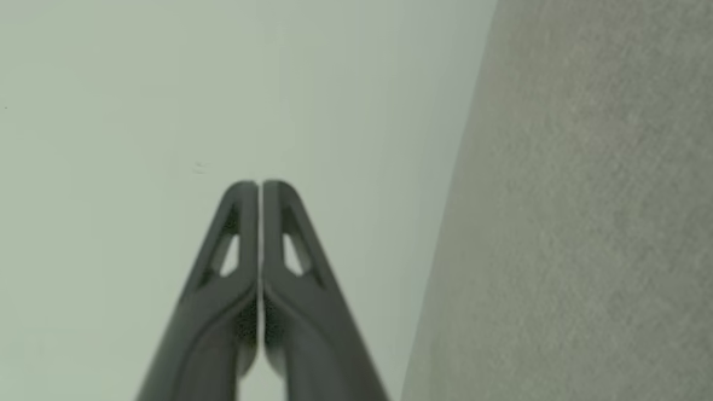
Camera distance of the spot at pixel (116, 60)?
59.1 centimeters
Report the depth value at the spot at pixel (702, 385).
21.2 centimeters
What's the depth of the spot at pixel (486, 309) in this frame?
39.8 centimeters
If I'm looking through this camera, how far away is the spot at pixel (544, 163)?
31.5 centimeters
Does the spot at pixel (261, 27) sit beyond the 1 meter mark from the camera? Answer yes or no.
no
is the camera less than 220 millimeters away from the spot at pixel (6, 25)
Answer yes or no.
no
